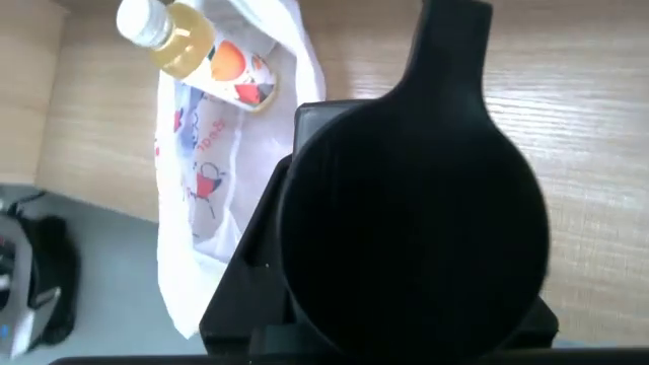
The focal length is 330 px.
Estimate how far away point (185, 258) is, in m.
0.28
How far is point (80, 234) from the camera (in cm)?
145.2
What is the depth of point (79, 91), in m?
0.55
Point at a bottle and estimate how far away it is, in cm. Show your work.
Location: (195, 54)
Endpoints: (177, 77), (214, 28)
Apparent span = √((214 - 177)² + (77 - 28)²) = 61 px
Actual span ≈ 6.2 cm
Depth = focal length × actual span / apparent span = 330 × 6.2 / 61 = 33.5 cm
